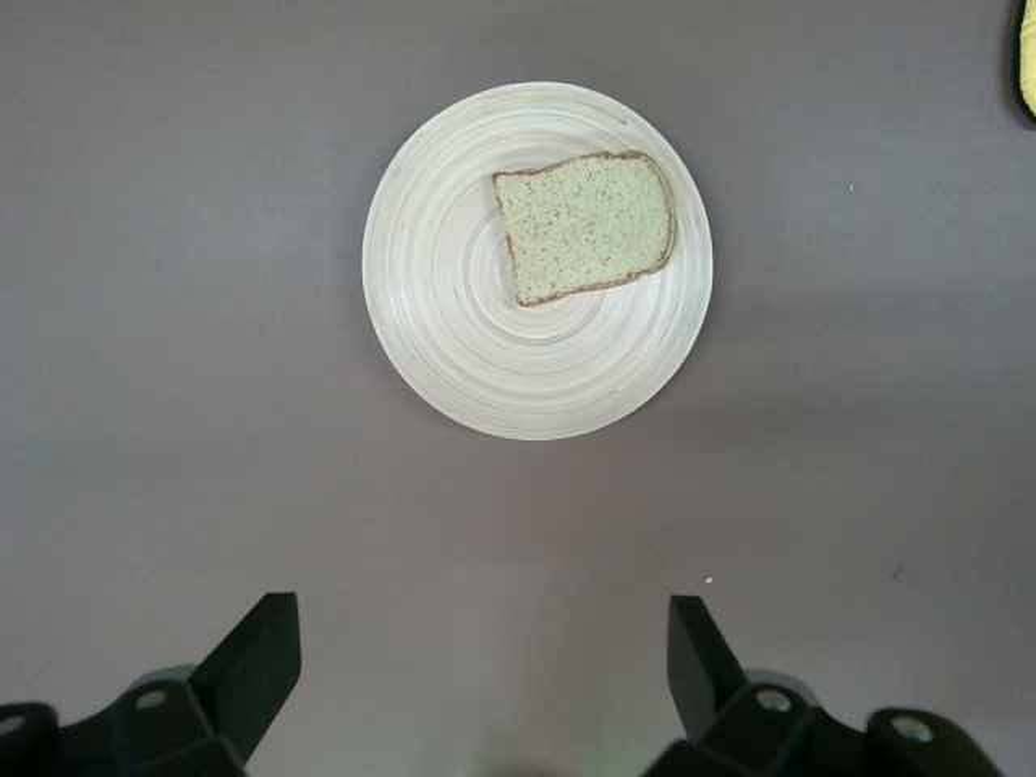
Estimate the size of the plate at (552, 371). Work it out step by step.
Real size ≈ 30.2 cm
Endpoints: (537, 83), (537, 439)
Size in the image = 439 - 83 = 356 px
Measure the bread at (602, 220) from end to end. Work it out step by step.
Real size ≈ 14.3 cm
Endpoints: (506, 240), (673, 206)
Size in the image = √((673 - 506)² + (240 - 206)²) = 170 px
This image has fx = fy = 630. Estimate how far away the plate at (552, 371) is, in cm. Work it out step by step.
Depth = focal length · real size / size in the image = 630 · 30.2 / 356 = 53.4 cm
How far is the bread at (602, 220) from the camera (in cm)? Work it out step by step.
Depth = focal length · real size / size in the image = 630 · 14.3 / 170 = 53.0 cm
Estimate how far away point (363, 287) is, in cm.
54.7
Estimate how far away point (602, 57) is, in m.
0.54
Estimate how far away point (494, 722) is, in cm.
67.9
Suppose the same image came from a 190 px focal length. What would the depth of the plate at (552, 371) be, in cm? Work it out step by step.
Depth = focal length · real size / size in the image = 190 · 30.2 / 356 = 16.1 cm
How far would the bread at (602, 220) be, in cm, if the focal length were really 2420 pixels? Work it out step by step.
Depth = focal length · real size / size in the image = 2420 · 14.3 / 170 = 203.6 cm
